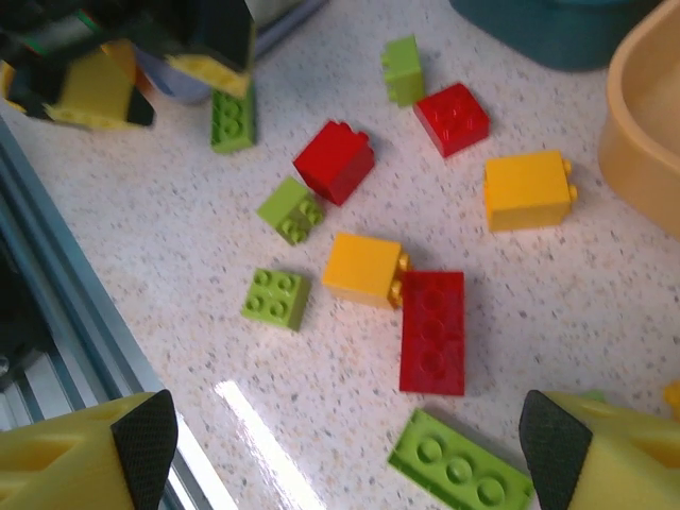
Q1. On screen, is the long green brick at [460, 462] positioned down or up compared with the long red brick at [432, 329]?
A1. down

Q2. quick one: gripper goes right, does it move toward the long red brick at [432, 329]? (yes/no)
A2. yes

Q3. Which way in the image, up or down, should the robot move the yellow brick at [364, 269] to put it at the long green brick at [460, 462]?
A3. down

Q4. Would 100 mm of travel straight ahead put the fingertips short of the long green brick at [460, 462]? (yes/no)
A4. no

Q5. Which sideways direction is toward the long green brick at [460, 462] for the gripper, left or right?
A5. right

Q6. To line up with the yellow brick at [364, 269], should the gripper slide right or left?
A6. right

